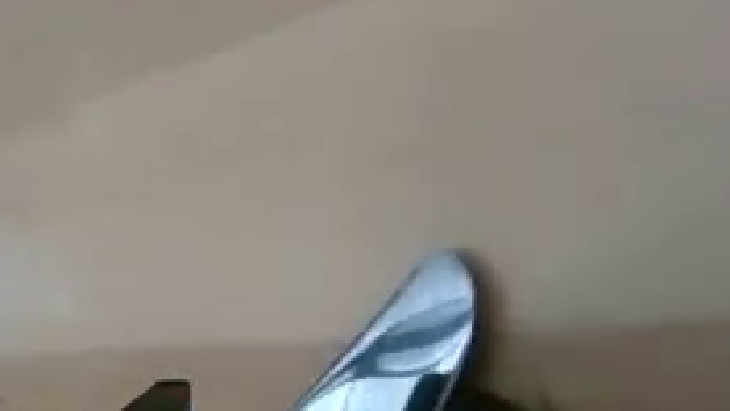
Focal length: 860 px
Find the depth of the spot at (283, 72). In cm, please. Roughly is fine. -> Around 11 cm.
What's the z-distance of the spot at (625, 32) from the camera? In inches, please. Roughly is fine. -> Around 3 in.
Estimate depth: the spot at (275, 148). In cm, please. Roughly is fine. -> Around 11 cm.
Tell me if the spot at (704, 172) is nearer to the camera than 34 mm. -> No.
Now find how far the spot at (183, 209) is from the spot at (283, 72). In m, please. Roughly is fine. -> Around 0.03 m.
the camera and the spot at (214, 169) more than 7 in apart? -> No.
